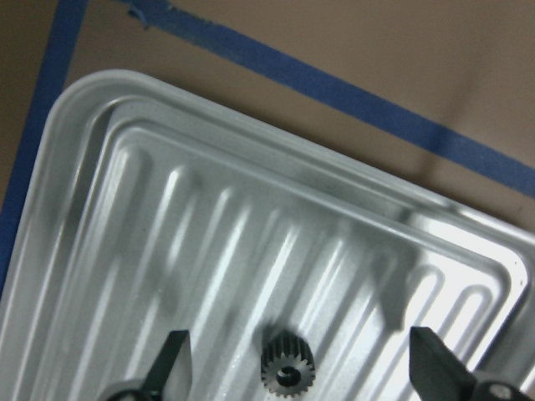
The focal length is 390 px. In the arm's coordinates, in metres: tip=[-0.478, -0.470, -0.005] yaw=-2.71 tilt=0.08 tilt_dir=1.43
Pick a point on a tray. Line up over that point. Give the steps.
Tray: pixel (93, 108)
Where the gripper would land: (297, 340)
Error right in the image ≈ -0.073 m
Error up in the image ≈ 0.094 m
Image right, in the arm's axes = (cos(yaw), sin(yaw)) = (cos(-2.71), sin(-2.71)) = (-0.908, -0.418)
Image up, in the arm's axes = (-sin(yaw), cos(yaw)) = (0.418, -0.908)
Move = error right * image right + error up * image up = -0.073 * (-0.908, -0.418) + 0.094 * (0.418, -0.908) = (0.106, -0.055) m
Goal = tip + move = (-0.478, -0.470) + (0.106, -0.055) = (-0.372, -0.525) m
Distance to move = sqrt(0.106^2 + (-0.055)^2) = 0.119 m
Lined up already (within 0.02 m)? 0.119 >= 0.02, so no
